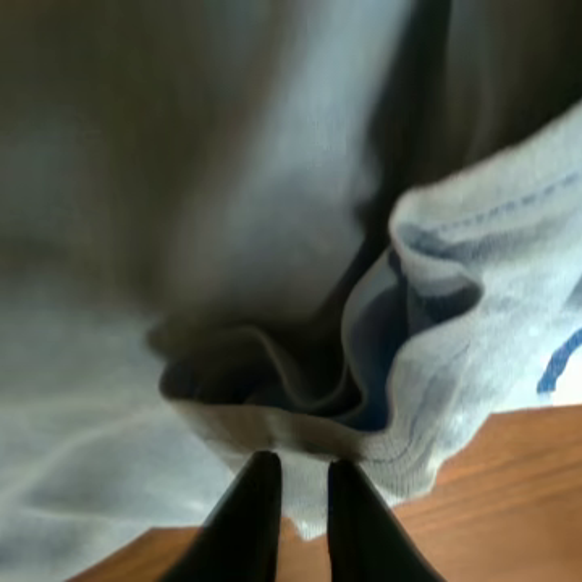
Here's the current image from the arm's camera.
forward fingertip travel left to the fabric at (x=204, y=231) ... 0.7 inches
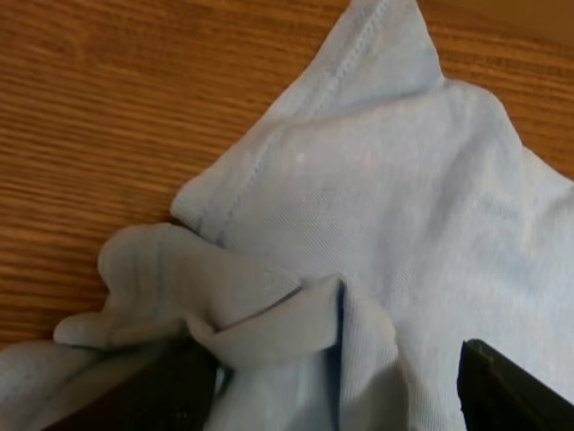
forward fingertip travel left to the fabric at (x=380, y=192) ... 2.0 inches
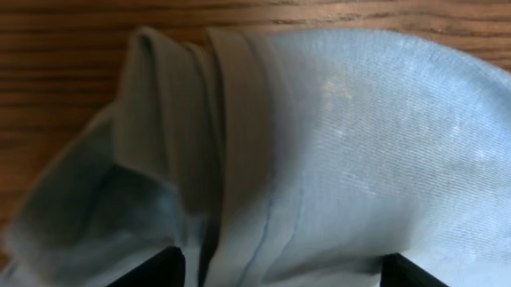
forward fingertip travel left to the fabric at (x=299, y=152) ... 0.5 inches
